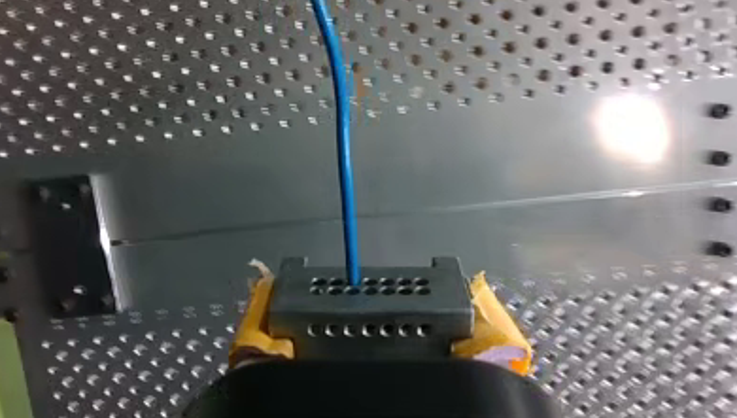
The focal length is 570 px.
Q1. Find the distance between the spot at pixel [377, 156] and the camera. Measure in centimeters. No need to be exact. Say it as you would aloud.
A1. thirty-eight centimetres

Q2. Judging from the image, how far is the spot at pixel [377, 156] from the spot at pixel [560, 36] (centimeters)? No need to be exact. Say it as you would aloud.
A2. fourteen centimetres

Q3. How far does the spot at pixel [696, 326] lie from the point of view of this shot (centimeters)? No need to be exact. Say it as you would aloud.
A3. thirty-nine centimetres

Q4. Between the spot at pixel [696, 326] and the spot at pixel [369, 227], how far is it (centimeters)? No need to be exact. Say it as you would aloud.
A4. twenty-three centimetres

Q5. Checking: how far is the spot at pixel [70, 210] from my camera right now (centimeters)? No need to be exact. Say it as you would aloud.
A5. thirty-nine centimetres

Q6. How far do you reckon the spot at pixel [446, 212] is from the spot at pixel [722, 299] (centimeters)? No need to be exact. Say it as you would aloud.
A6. nineteen centimetres

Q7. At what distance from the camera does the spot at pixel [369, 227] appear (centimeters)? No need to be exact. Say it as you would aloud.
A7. thirty-nine centimetres

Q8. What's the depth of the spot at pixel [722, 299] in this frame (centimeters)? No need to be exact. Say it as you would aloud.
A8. thirty-nine centimetres

